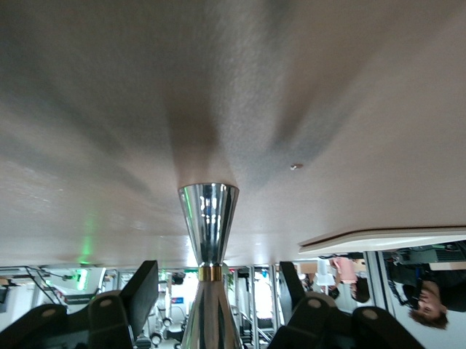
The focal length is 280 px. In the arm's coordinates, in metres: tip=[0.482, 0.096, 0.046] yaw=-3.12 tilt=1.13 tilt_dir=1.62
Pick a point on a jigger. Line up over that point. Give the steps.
Jigger: pixel (209, 240)
Spot straight below the gripper: (217, 284)
Error right in the image: about -0.004 m
Error up in the image: about -0.001 m
Image right, in the arm's axes = (cos(yaw), sin(yaw)) = (cos(-3.12), sin(-3.12)) = (-1.000, -0.022)
Image up, in the arm's axes = (-sin(yaw), cos(yaw)) = (0.022, -1.000)
Move = error right * image right + error up * image up = -0.004 * (-1.000, -0.022) + (-0.001) * (0.022, -1.000) = (0.004, 0.001) m
Goal = tip + move = (0.482, 0.096) + (0.004, 0.001) = (0.486, 0.097) m
Distance to move = sqrt(0.004^2 + 0.001^2) = 0.004 m
Lined up before the move (within 0.02 m)? 0.004 < 0.02, so yes
